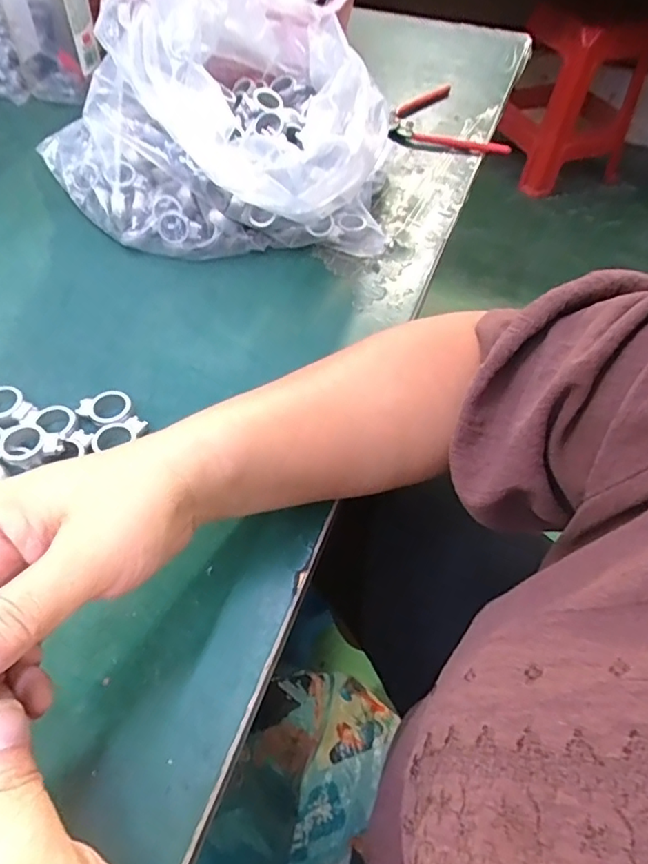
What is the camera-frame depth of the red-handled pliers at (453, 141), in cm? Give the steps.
Edge pixels: (390, 125), (511, 148)
Physical span across the view ≈ 13.3 cm
Span in the image = √((511 - 390)² + (148 - 125)²) = 123 px
Focal length ≈ 540 px
Distance from the camera = focal length · physical span / span in the image = 540 · 13.3 / 123 = 58.4 cm
